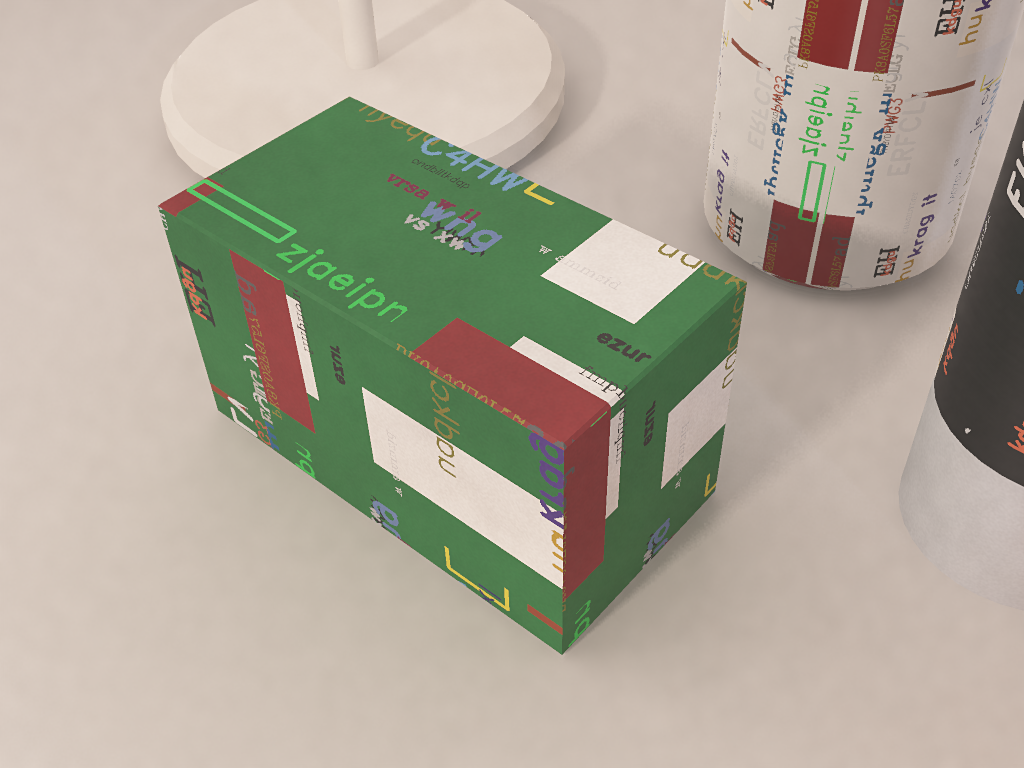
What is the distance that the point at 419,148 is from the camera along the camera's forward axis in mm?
290

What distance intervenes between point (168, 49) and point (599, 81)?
0.182 metres

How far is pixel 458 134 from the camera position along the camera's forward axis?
1.294 feet

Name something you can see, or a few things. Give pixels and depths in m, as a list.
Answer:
- box [462, 356]: 0.235 m

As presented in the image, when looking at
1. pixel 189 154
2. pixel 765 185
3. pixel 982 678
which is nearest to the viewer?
pixel 982 678

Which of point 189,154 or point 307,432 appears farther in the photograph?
point 189,154

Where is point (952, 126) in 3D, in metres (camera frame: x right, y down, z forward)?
(0.121, -0.071, 0.315)

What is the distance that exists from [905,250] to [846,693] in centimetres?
14.4

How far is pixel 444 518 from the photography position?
0.267 m

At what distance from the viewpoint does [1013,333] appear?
0.231 metres

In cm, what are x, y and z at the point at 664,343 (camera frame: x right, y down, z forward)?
(3.1, -0.8, 23.6)

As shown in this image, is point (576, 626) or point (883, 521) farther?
point (883, 521)

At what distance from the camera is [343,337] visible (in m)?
0.251

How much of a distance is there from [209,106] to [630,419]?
9.68 inches

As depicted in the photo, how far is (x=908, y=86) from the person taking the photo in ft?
0.988

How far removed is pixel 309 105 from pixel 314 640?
214 millimetres

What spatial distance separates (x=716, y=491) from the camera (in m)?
0.301

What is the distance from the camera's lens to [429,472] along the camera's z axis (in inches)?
10.21
